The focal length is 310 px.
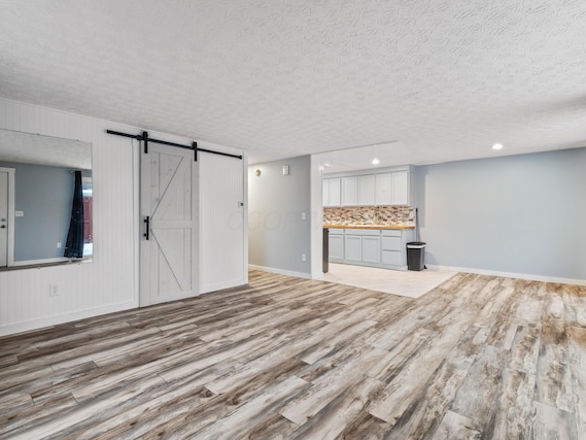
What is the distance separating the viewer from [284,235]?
20.9 ft

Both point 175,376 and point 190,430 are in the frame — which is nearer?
point 190,430

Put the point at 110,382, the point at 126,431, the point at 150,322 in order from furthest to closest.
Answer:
the point at 150,322
the point at 110,382
the point at 126,431

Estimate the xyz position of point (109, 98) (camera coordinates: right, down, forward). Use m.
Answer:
(-1.88, -1.25, 3.13)

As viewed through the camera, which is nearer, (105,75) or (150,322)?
(105,75)

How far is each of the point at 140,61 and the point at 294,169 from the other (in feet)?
13.2

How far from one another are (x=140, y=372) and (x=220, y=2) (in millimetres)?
2690

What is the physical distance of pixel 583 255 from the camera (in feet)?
17.6

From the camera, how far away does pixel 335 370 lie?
2475 mm

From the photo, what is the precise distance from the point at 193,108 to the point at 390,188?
525 centimetres

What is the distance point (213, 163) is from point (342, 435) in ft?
14.1

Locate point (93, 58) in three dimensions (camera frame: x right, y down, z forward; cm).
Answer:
(-152, -123, 233)

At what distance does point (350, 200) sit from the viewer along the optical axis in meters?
8.00

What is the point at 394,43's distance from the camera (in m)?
2.12

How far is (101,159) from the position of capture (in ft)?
12.7

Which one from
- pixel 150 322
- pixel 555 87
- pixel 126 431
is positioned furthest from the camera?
pixel 150 322

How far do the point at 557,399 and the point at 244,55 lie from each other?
328 centimetres

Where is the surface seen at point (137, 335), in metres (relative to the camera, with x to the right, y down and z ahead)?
(-1.64, 1.21, 3.21)

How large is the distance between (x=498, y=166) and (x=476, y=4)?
5.43 m

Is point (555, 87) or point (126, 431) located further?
point (555, 87)

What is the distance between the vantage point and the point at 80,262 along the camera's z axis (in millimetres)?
3689

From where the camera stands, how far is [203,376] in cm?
239

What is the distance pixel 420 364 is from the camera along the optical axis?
2580 mm
